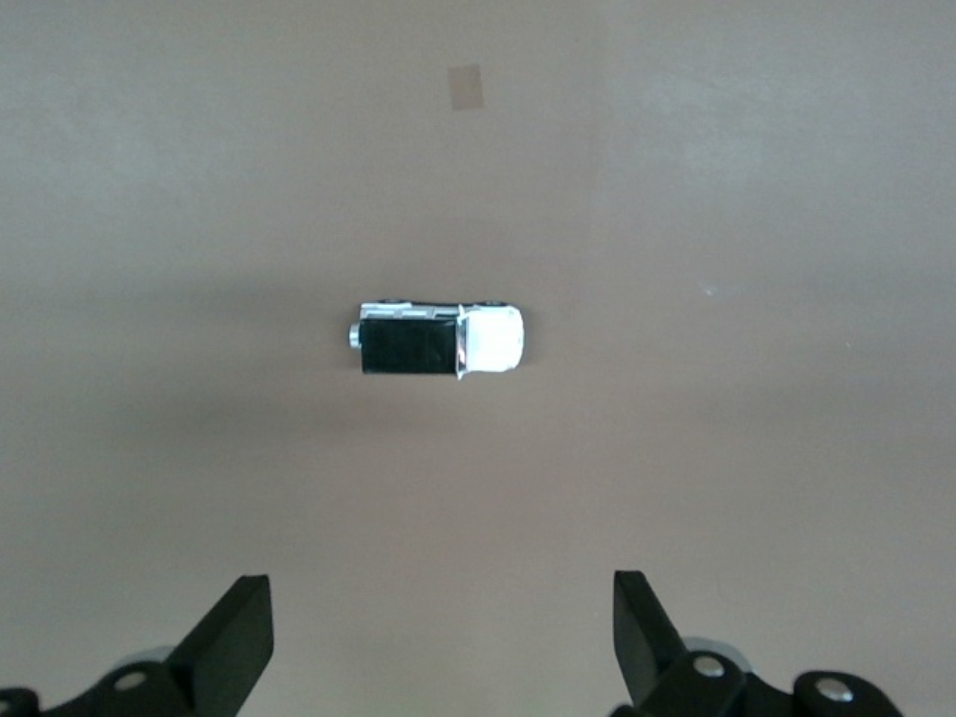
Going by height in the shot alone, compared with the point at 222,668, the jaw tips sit higher.
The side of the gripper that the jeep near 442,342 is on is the left.
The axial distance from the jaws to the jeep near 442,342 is 26.9 centimeters.
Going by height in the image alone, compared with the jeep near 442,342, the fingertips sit lower.
